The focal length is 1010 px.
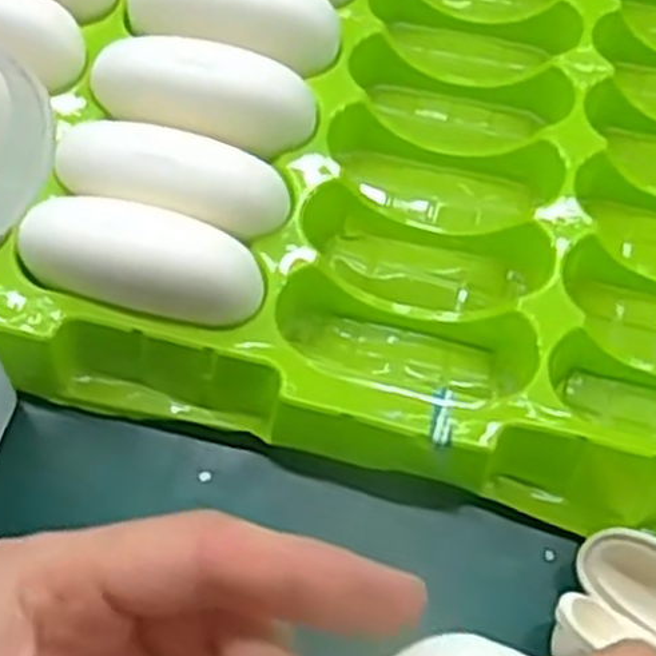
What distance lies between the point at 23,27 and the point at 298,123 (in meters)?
0.090

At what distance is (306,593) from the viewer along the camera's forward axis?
0.574 feet

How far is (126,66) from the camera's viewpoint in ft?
0.968

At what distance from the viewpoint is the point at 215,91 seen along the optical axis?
0.949ft

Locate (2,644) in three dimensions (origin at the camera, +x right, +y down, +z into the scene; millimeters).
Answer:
(-55, 53, 172)

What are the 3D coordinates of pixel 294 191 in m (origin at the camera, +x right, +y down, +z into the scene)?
(-0.010, -0.040, 0.294)

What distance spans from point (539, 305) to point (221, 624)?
0.134m

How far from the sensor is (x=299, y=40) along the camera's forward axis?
0.317 meters

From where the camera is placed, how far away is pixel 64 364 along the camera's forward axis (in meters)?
0.276

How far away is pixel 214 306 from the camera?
0.900 ft

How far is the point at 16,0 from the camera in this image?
0.303 metres

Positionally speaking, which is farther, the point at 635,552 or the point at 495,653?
the point at 635,552

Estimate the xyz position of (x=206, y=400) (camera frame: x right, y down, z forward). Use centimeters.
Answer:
(-3.4, 2.0, 28.4)

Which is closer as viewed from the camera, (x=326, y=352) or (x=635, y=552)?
(x=635, y=552)

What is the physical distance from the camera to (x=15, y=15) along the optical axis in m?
0.302

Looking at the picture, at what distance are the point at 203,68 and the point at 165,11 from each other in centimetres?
4.1

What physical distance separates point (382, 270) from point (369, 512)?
7.2 centimetres

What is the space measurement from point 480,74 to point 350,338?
0.118m

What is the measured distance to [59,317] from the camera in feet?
0.884

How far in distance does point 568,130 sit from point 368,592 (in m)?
0.189

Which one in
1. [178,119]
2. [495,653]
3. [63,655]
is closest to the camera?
[495,653]

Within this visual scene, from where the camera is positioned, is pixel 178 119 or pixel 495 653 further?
pixel 178 119

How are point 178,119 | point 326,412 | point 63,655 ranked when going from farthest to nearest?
point 178,119
point 326,412
point 63,655
